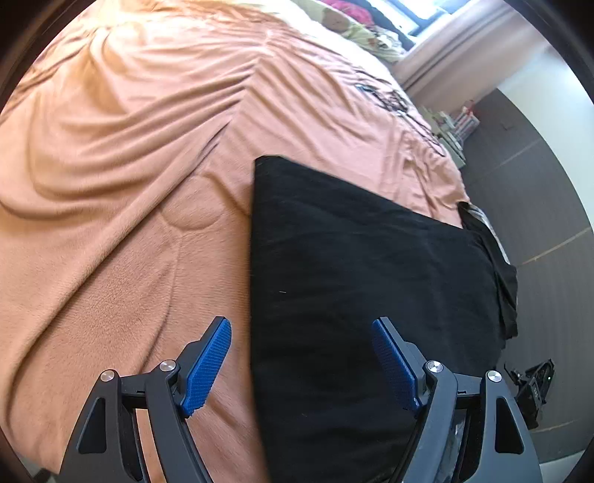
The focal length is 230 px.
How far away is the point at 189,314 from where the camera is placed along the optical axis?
0.15 metres

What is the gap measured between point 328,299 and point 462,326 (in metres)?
0.24

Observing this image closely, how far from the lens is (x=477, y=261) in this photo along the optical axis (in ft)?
1.09

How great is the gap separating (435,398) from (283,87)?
414 millimetres

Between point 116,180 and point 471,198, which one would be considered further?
point 471,198

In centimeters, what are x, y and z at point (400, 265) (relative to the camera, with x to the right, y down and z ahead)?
(10.9, 1.0, 22.8)

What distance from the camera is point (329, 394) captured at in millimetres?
141

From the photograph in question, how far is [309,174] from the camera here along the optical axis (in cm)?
20.7

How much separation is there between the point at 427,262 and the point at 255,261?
21.8 centimetres

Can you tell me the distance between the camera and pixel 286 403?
13.3 cm

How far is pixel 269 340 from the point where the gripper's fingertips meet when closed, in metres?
0.03

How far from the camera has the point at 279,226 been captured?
183 millimetres

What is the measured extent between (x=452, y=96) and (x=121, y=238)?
193.8 cm

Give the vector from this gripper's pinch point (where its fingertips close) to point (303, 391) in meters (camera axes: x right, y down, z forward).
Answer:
(0.004, 0.058, 0.008)

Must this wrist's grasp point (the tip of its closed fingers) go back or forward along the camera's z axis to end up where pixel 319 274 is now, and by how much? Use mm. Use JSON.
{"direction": "forward", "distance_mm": 44}

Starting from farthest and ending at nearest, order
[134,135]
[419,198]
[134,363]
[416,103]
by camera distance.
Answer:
[416,103] → [419,198] → [134,135] → [134,363]

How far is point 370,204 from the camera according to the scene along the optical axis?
22.8 cm

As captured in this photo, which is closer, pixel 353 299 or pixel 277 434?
pixel 277 434

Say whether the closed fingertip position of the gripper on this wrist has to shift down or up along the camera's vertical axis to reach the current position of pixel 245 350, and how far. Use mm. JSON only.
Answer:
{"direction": "down", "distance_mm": 34}

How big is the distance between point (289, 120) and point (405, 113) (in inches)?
20.73

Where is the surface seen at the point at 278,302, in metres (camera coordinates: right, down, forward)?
(-0.014, 0.032, 0.158)

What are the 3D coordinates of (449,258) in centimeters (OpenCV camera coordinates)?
(23.4, 0.3, 29.8)

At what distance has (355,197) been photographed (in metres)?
0.22

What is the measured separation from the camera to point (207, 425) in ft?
0.37

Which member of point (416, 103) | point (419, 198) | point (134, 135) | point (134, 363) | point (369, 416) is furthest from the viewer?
point (416, 103)

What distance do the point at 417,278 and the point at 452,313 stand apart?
93 millimetres
